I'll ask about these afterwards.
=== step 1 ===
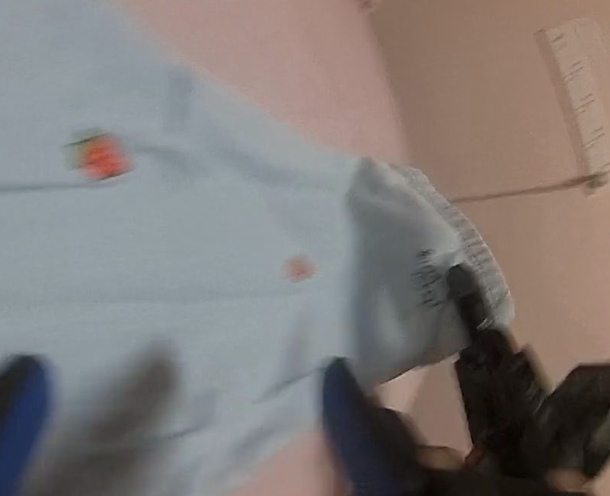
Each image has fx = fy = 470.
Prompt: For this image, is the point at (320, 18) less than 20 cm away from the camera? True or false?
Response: false

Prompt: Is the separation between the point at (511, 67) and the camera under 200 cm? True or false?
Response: true

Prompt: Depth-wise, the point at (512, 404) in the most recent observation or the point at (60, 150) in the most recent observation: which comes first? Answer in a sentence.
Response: The point at (60, 150) in the most recent observation is closest.

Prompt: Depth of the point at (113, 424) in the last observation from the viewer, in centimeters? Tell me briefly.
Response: Depth: 12.8 cm.

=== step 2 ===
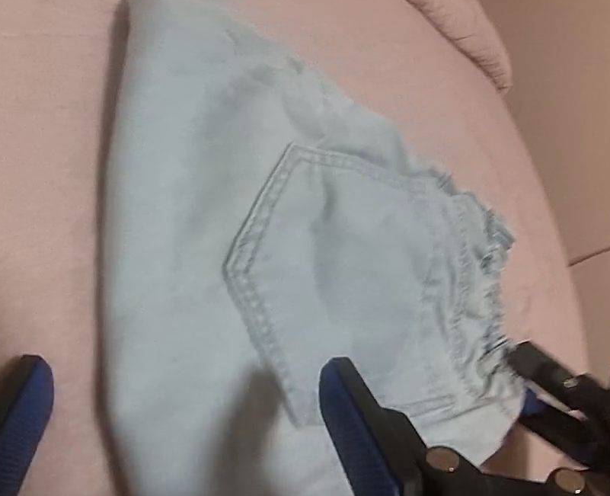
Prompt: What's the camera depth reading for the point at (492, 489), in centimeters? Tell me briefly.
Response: Around 7.6 cm.

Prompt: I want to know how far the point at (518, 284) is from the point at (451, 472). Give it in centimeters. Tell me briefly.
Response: Approximately 39.3 cm.

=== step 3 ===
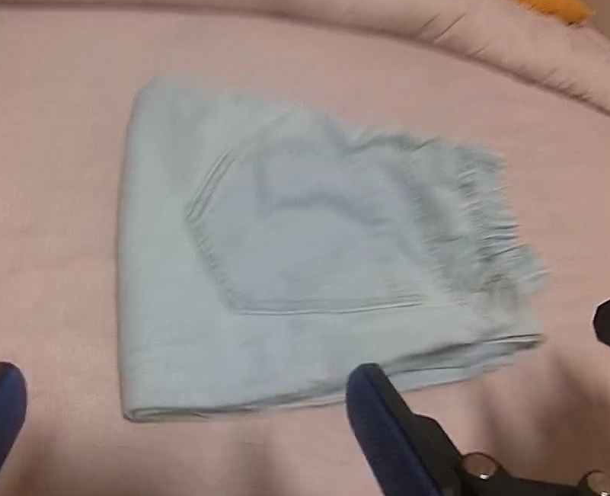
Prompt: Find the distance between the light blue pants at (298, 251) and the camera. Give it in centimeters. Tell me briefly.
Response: I'd estimate 23.4 cm.

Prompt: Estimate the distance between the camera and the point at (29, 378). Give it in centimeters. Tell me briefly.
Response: 16.8 cm, roughly.

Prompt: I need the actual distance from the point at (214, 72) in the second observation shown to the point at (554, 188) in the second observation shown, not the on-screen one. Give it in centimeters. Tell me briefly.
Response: Around 111.7 cm.

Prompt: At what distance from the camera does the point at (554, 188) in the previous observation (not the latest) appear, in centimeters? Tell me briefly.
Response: Estimated at 104.9 cm.

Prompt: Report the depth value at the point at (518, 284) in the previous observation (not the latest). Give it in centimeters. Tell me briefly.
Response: About 42.4 cm.

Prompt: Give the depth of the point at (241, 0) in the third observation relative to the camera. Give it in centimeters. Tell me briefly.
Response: Somewhere near 42.7 cm.

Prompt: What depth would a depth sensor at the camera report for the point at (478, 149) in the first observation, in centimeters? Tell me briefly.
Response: About 99.9 cm from the camera.

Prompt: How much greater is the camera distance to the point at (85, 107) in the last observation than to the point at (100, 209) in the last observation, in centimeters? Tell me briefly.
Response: by 5.1 cm

